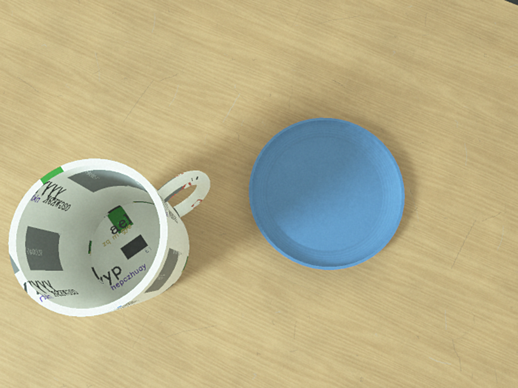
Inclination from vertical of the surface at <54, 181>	2°
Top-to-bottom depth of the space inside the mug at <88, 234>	10.5 centimeters
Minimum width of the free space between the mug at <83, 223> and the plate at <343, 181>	4.1 centimeters
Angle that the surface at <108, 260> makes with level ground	0°
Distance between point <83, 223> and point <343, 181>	22.0 centimeters
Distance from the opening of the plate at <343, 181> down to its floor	0.7 centimeters
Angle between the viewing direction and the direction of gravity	12°
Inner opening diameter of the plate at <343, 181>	12.9 centimeters
